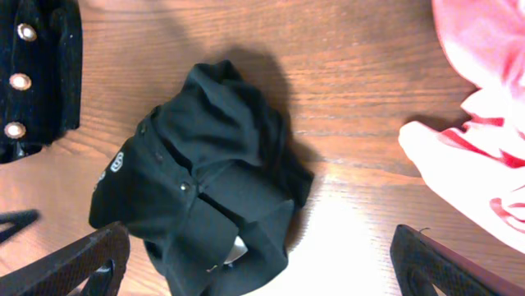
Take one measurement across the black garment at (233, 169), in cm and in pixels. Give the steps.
Actual size ≈ 21.7 cm
Endpoints: (154, 265), (279, 115)
Size in pixels = sqrt((279 - 154)^2 + (265 - 115)^2) = 195 px
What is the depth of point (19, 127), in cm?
38.3
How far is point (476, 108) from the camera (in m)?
0.204
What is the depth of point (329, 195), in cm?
26.6
